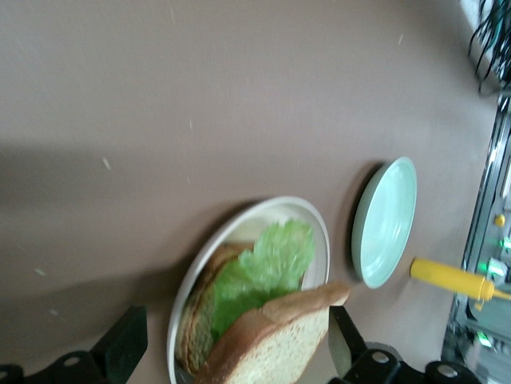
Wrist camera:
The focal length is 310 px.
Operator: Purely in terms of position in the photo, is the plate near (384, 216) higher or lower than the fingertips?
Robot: higher
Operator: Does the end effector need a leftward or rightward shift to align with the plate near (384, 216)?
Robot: right
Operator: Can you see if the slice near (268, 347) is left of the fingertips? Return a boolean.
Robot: false
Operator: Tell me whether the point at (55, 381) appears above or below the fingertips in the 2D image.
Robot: below
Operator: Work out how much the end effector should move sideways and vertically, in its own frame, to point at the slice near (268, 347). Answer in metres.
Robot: 0.017 metres to the right and 0.041 metres down
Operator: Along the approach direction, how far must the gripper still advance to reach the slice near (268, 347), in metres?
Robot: 0.035 metres
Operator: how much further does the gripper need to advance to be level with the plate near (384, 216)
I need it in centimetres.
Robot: 34.2 centimetres
